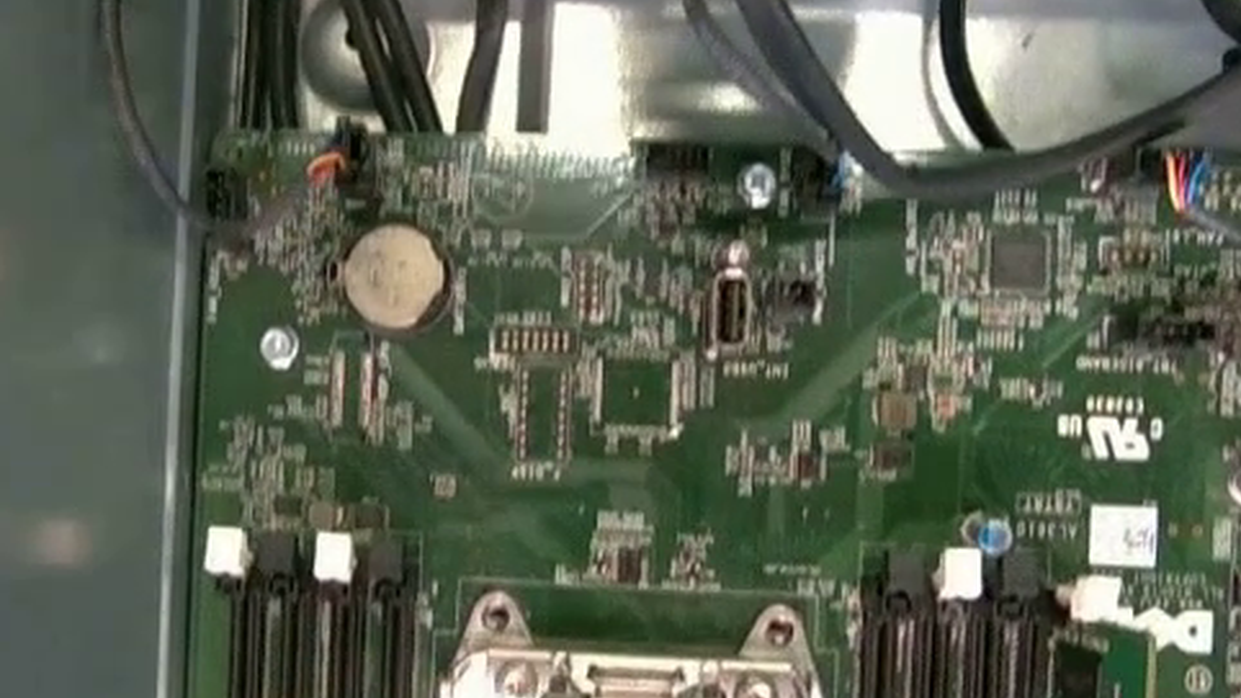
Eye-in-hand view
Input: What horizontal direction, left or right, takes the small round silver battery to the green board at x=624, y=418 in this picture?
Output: right
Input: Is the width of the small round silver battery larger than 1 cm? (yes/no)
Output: yes
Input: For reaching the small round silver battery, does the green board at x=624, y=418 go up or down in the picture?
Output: up
